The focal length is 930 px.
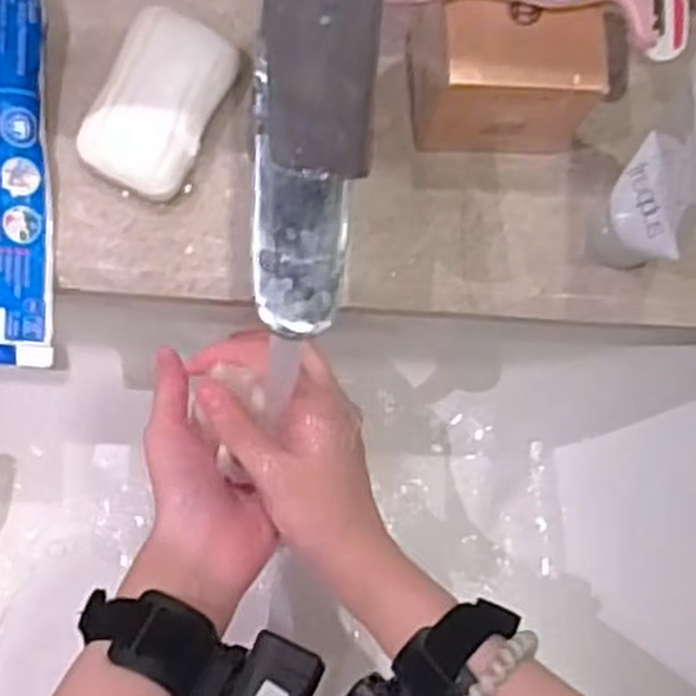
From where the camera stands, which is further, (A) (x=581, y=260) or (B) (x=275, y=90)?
(A) (x=581, y=260)

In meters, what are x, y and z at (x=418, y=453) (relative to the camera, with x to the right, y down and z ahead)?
(0.048, 0.072, 0.620)

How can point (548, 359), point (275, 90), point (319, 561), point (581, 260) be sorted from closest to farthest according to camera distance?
point (275, 90), point (319, 561), point (581, 260), point (548, 359)

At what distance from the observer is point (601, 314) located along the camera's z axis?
1.560 ft

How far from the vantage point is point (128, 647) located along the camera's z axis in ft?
1.20

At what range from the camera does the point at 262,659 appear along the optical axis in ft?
1.27

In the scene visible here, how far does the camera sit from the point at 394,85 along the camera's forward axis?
19.07 inches

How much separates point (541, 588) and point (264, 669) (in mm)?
268

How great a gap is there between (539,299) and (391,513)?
0.21 m

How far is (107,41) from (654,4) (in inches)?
9.71

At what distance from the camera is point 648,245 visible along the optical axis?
439 mm

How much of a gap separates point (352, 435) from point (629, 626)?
240 mm

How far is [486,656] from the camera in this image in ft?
1.25

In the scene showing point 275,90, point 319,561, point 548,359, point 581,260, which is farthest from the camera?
point 548,359

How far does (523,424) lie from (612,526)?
88 mm

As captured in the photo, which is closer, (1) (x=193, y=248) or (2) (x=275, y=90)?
(2) (x=275, y=90)

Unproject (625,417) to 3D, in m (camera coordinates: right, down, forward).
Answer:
(0.175, 0.045, 0.582)

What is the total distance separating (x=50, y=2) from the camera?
0.47m

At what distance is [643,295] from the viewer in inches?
18.73

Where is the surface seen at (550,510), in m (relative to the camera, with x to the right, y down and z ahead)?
(0.134, 0.109, 0.602)

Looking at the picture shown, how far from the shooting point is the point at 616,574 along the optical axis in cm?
57.0

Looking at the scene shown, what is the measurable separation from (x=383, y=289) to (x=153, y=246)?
0.11 meters

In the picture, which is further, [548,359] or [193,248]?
[548,359]
